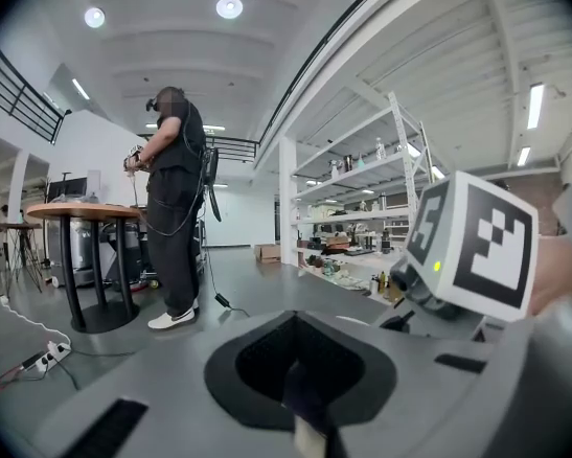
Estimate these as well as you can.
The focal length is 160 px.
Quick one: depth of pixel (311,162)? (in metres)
2.11 m
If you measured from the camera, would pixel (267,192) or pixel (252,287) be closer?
pixel (252,287)
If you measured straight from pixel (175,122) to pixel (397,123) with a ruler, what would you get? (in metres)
1.52 m
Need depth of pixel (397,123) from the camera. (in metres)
0.92 m
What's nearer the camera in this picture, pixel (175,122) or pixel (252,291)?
pixel (175,122)
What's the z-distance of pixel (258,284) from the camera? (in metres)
1.69 m
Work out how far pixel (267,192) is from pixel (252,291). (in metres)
5.09 m
